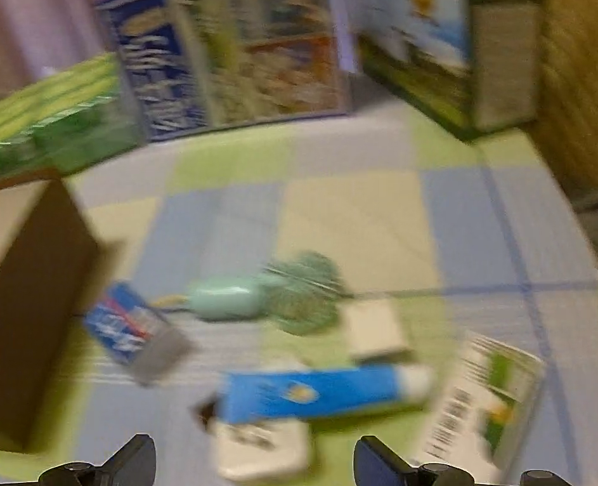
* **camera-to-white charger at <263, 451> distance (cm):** 27.5
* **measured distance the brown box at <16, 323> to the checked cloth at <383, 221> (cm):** 34.5
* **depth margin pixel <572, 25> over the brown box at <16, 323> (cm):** 24.0
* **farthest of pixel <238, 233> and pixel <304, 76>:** pixel <304, 76>
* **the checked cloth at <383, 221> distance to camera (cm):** 45.8
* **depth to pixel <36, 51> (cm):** 146.7
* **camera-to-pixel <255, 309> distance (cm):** 38.5
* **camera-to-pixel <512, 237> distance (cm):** 42.0
